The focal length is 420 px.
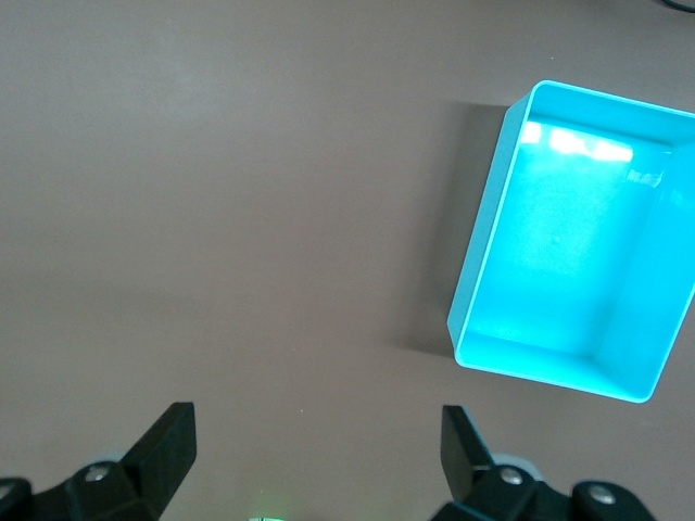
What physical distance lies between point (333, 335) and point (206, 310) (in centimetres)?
18.1

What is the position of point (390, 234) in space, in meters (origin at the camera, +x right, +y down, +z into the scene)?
(0.054, -0.036, 0.559)

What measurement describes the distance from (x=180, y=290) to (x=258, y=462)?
0.289 metres

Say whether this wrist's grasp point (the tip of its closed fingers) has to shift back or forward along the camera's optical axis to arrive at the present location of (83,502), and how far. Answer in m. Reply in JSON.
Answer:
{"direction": "back", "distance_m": 0.069}

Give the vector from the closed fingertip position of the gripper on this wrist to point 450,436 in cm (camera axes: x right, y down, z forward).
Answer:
(4.3, -0.4, -3.0)

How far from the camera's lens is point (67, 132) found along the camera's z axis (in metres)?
0.537

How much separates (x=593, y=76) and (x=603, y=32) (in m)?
0.050

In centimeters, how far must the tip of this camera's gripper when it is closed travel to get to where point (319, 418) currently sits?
48.7

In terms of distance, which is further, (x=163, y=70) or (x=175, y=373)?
(x=175, y=373)

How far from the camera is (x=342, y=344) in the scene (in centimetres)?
59.3

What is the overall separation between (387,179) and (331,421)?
358 millimetres

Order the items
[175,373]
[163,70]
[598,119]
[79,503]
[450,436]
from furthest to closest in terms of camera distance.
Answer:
[175,373], [163,70], [598,119], [450,436], [79,503]

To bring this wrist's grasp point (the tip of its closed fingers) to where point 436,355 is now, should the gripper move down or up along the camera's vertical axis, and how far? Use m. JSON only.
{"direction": "down", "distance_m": 0.072}

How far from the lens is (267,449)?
631mm

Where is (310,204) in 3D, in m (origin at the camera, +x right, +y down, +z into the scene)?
(-0.052, -0.076, 0.552)

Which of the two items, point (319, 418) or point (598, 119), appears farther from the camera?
point (319, 418)

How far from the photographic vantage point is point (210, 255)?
1.865 ft

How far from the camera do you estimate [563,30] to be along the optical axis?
50.3cm

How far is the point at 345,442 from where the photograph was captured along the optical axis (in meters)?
0.626

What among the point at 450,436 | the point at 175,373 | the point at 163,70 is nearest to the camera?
the point at 450,436

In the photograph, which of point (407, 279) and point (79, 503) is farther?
point (407, 279)

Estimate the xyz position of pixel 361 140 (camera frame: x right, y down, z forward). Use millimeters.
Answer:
(14, -155, 534)

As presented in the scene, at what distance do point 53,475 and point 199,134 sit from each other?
1.886ft

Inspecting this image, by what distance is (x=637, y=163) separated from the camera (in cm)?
53.0

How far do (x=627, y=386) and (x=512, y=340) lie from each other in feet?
0.467

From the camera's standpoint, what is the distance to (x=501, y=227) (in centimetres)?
55.2

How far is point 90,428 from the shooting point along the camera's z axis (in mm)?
629
